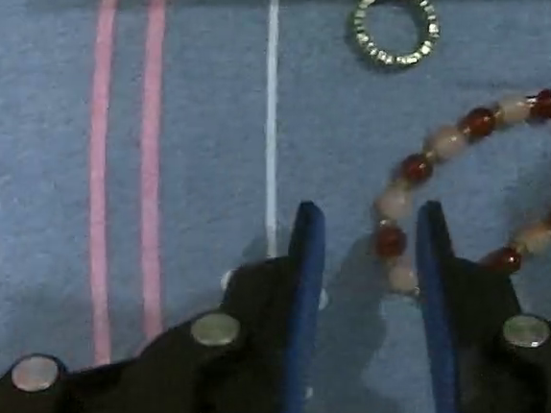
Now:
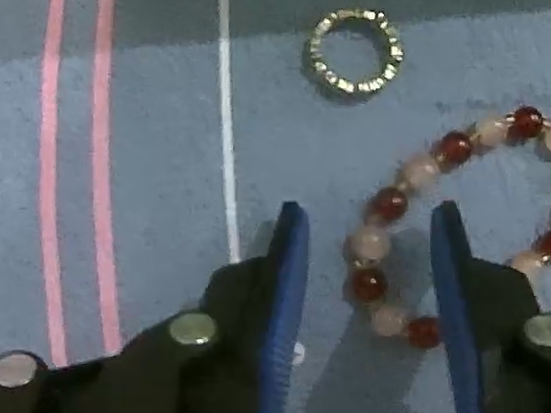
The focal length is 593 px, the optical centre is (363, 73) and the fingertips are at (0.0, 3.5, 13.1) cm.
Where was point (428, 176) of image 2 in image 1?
[453, 146]
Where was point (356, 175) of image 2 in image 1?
[388, 140]
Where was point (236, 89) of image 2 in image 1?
[283, 53]
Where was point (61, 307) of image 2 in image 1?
[105, 249]
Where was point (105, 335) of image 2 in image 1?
[145, 277]
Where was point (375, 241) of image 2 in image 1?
[400, 203]
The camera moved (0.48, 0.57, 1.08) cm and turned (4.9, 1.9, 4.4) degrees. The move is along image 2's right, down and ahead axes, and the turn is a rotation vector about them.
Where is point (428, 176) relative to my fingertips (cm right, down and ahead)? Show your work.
Match in image 1: (453, 146)
Lens distortion: small
Without the rotation = (453, 146) rotated by (-4.9, -1.9, -4.4) degrees = (441, 191)
Disparity in y = 191 - 176 = 15 px
Pixels from centre = 191 - 73 = 118 px
Depth = (focal length * move down - pixels from centre * move ahead) / disparity = (593 * 0.57 - 118 * 1.08) / 15 = (338.01 - 127.44) / 15 = 210.57 / 15 = 14.0 cm
Right of the camera = (x - centre x) * depth / focal length = (428 - 363) * 14.0 / 593 = 1.5 cm
Down from the camera = (y - centre y) * depth / focal length = (176 - 73) * 14.0 / 593 = 2.4 cm
From the fingertips = (right, down, depth) - fingertips = (1.5, 2.4, 14.0) - (0.0, 3.5, 13.1) = (1.5, -1.1, 0.9) cm
Between the fingers? maybe
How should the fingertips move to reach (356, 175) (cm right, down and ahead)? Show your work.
Match in image 1: (388, 140)
Lens distortion: small
Without the rotation = (388, 140) rotated by (-4.9, -1.9, -4.4) degrees = (376, 190)
Disparity in x = 376 - 356 = 20 px
Pixels from centre = 376 - 363 = 13 px
Depth = (focal length * move right - pixels from centre * move ahead) / disparity = (593 * 0.48 - 13 * 1.08) / 20 = (284.64 - 14.04) / 20 = 270.6 / 20 = 13.5 cm
Right of the camera = (x - centre x) * depth / focal length = (356 - 363) * 13.5 / 593 = -0.2 cm
Down from the camera = (y - centre y) * depth / focal length = (175 - 73) * 13.5 / 593 = 2.3 cm
From the fingertips = (right, down, depth) - fingertips = (-0.2, 2.3, 13.5) - (0.0, 3.5, 13.1) = (-0.2, -1.2, 0.4) cm
Between the fingers? maybe
